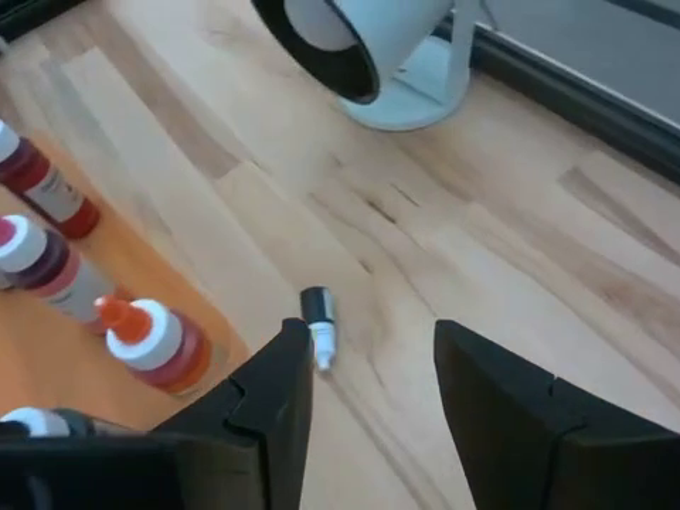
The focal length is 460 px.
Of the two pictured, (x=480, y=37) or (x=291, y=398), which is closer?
(x=291, y=398)

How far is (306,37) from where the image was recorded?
29.6 cm

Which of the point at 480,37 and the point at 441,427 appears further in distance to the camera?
the point at 480,37

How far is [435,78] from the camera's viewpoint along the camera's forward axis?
357mm

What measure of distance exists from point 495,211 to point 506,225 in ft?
0.042

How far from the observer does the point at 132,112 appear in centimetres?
42.1

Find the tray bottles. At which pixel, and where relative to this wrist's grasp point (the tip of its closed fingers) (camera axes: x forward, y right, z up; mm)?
(19, 255), offset (119, -171, 19)

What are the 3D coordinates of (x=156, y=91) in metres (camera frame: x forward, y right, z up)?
(0.431, -0.174, 0.155)

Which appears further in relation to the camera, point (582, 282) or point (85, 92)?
point (85, 92)

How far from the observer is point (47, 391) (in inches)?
11.32

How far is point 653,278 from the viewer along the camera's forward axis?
0.863 feet

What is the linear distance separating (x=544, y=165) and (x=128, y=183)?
319 millimetres

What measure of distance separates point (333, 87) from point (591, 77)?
199 mm

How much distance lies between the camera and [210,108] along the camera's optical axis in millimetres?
404

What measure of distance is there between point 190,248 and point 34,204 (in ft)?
0.362

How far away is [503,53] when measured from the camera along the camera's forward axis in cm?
35.4

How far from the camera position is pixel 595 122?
1.037ft

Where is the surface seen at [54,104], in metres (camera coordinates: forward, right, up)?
(0.450, -0.285, 0.150)
